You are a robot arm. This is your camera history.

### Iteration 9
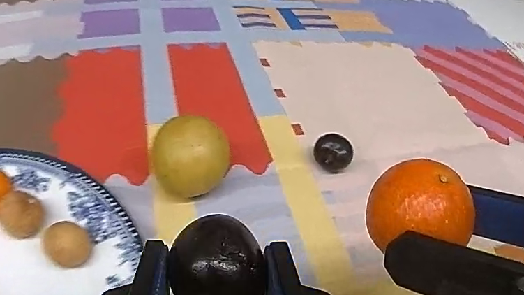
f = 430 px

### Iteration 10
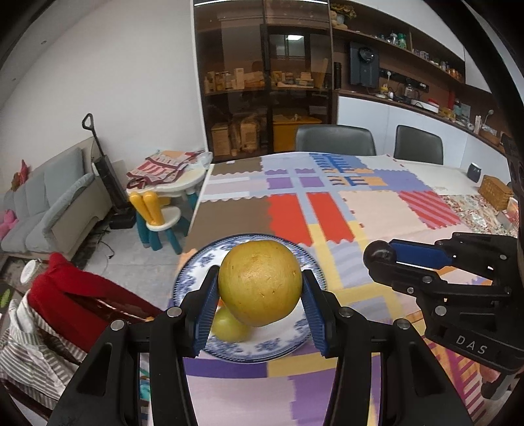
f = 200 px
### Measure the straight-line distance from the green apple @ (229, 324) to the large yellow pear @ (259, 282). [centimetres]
About 13.0 cm apart.

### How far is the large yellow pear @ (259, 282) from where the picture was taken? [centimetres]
Its depth is about 9.4 cm.

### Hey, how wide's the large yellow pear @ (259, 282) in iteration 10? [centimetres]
Close to 4.6 cm.

